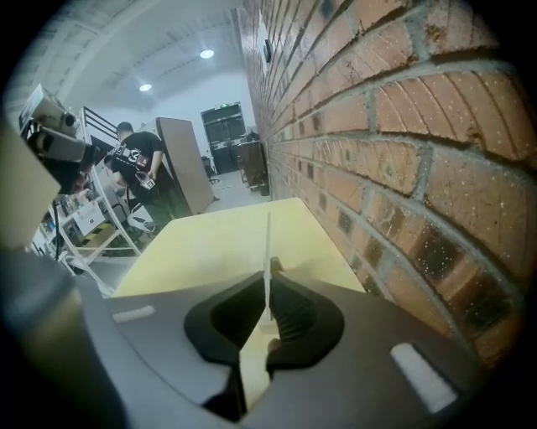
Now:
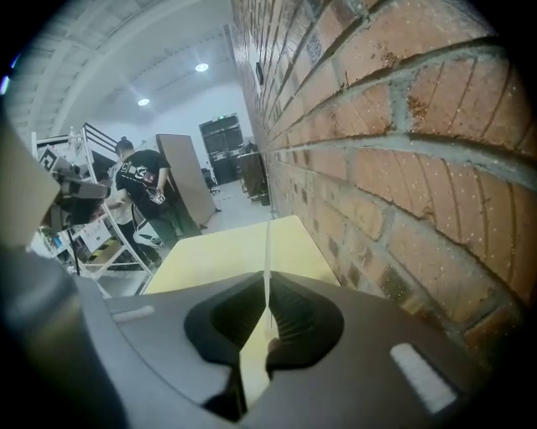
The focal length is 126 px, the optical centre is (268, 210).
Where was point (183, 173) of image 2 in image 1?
[182, 160]
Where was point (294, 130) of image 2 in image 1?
[302, 97]
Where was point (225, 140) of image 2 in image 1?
[227, 129]
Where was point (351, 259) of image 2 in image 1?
[371, 231]
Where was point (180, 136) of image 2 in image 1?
[181, 121]
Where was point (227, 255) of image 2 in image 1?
[220, 234]
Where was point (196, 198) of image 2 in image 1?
[194, 185]
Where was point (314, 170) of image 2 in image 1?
[324, 133]
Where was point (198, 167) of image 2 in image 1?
[198, 154]
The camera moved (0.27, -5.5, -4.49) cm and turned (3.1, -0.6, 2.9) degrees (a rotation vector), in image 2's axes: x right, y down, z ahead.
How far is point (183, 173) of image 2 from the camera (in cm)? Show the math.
In image 1: (182, 160)
Lens distortion: too large to triangulate
Estimated depth ≈ 199.7 cm
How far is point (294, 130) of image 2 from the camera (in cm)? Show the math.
In image 1: (302, 97)
Lens distortion: too large to triangulate
Estimated depth ≈ 31.3 cm
